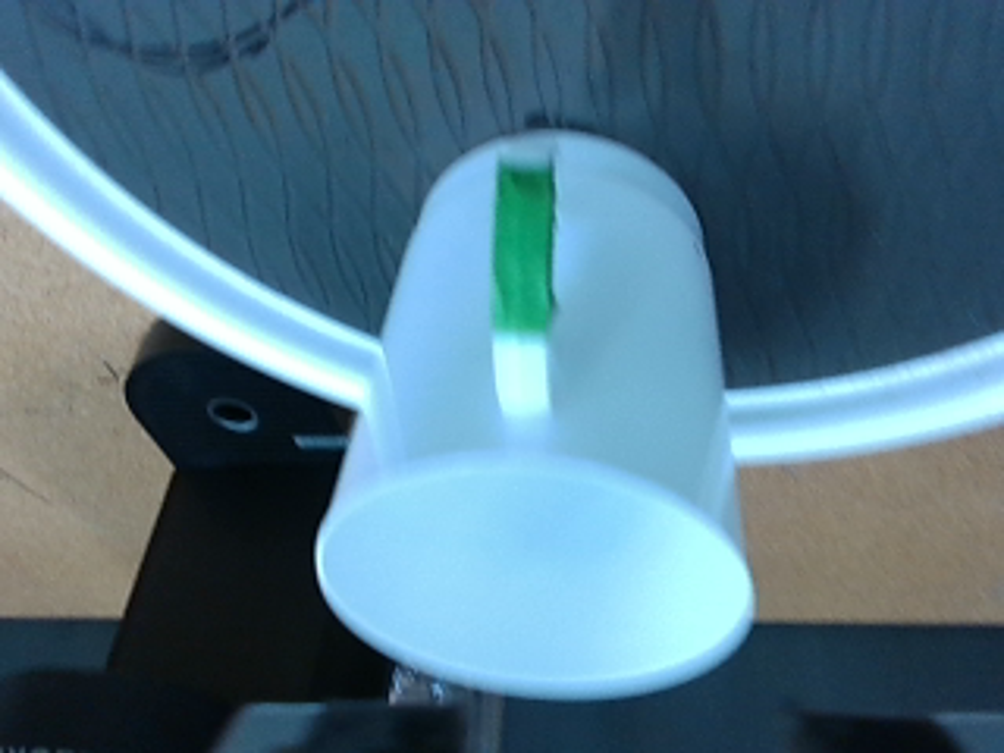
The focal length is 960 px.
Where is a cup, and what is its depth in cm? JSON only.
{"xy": [553, 556], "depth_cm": 19.5}
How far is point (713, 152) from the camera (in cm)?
19.1
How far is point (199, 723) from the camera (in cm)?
40.1
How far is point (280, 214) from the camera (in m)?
0.21
